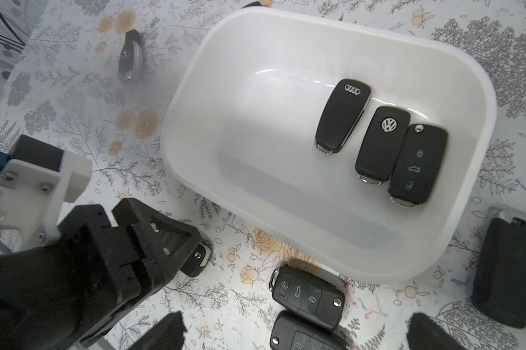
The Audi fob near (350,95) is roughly 3.3 centimetres across.
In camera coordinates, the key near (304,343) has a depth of 19.7 centimetres.
